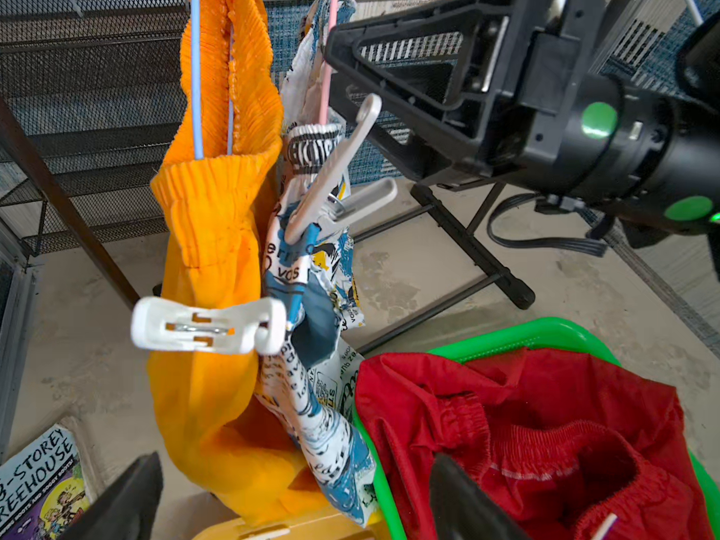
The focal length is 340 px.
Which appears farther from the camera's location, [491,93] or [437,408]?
[437,408]

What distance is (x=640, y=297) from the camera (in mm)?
711

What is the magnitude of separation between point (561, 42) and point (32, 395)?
0.666 meters

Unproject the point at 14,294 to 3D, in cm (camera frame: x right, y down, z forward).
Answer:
(-58.0, 4.1, 48.6)

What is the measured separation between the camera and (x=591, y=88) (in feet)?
0.556

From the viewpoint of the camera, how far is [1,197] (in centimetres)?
46.6

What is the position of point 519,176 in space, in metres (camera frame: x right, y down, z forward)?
(0.075, -0.043, 0.181)

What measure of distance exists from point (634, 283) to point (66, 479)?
935 millimetres

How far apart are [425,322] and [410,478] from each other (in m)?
0.244

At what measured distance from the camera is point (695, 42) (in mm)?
166

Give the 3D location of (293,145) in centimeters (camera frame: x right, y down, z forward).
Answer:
(-4.0, -6.8, 19.3)

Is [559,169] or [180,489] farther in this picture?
[180,489]

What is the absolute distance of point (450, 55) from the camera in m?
0.181

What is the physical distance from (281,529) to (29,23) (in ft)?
2.136

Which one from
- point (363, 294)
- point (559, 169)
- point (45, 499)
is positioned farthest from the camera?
point (363, 294)

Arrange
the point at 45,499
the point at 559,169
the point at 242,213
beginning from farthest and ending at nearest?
1. the point at 45,499
2. the point at 559,169
3. the point at 242,213

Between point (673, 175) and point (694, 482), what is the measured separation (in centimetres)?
41.4

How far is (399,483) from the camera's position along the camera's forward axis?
1.341ft

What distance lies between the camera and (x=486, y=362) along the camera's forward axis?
1.654 feet

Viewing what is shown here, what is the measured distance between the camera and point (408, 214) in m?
0.693

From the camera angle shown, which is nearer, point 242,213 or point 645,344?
point 242,213

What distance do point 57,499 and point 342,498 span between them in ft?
1.171

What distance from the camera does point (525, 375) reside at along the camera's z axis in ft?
1.694
